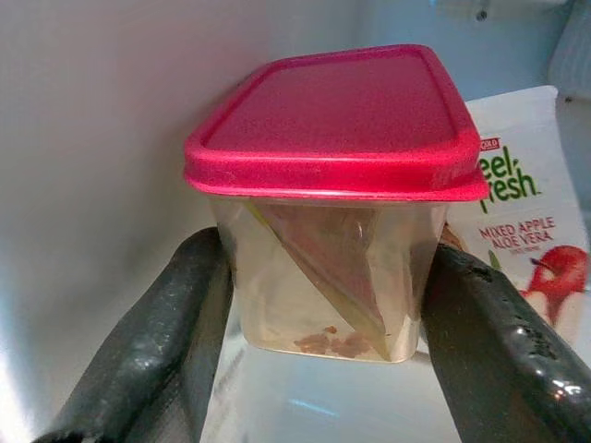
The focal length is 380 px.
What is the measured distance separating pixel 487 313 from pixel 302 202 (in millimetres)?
39

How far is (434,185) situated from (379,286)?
32 mm

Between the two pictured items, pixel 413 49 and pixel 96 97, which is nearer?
pixel 96 97

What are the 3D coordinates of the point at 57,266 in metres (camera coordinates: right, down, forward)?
(-0.047, 0.010, 0.073)

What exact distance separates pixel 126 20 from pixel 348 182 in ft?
0.188

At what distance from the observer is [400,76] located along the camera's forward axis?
0.122 meters

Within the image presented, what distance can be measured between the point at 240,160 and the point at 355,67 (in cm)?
8.3

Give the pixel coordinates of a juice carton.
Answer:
(536,240)

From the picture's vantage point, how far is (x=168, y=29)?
88mm

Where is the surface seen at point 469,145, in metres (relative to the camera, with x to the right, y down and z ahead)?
(0.031, -0.013, 0.067)

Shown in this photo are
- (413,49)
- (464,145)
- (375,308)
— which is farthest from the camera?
(413,49)

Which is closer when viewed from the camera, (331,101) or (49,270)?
(49,270)

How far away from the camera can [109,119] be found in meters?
0.078

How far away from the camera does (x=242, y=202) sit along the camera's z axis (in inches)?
3.07

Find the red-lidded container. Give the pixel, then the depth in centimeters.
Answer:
(327, 212), 7.8 centimeters

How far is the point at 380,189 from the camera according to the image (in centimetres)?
6.6

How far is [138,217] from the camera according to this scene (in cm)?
9.0

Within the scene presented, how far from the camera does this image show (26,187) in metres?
0.066

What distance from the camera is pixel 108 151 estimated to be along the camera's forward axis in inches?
3.12
